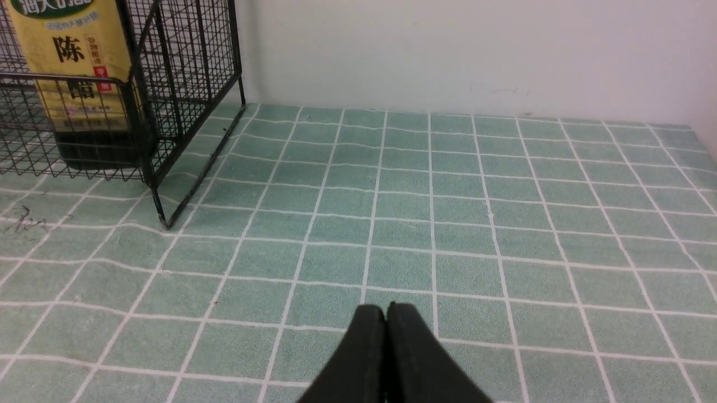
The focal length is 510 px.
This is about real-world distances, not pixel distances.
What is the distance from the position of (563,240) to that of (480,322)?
11.8 centimetres

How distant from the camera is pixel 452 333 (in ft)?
1.038

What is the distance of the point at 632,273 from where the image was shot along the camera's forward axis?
36.8 centimetres

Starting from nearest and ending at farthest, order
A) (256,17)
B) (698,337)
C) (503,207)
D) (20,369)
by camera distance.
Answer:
(20,369) < (698,337) < (503,207) < (256,17)

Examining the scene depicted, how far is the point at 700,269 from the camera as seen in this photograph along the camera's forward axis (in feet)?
1.224

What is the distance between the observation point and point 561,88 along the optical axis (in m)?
0.558

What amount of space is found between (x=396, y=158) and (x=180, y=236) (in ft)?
0.706

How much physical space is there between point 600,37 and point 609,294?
0.299 meters

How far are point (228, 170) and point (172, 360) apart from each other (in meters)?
0.213

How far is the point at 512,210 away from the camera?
0.429 m

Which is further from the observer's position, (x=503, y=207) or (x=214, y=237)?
(x=503, y=207)

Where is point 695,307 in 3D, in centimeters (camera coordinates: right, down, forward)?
(21.8, 6.5, 34.1)

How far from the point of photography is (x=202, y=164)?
1.550 ft

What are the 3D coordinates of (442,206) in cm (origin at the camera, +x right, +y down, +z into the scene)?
(6.2, -0.4, 43.1)

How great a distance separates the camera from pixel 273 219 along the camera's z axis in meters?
0.410

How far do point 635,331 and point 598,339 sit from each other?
2.7cm

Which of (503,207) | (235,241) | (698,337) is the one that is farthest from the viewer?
(503,207)

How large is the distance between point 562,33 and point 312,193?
0.307 meters

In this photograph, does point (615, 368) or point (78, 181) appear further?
point (78, 181)

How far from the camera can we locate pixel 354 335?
97mm

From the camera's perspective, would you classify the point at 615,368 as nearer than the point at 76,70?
Yes

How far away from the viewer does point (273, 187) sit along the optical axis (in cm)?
44.8

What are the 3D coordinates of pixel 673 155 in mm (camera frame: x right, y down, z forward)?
(306, -55, 514)
